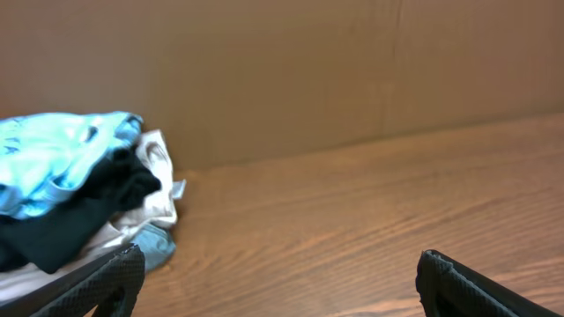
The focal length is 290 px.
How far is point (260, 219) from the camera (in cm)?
46.4
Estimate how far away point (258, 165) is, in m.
0.608
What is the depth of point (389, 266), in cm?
37.3
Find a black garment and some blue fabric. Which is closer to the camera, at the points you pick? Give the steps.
Black garment: at (46, 239), depth ≈ 29.8 cm
Blue fabric: at (153, 239), depth ≈ 37.1 cm
Depths: 29.8 < 37.1
Answer: black garment
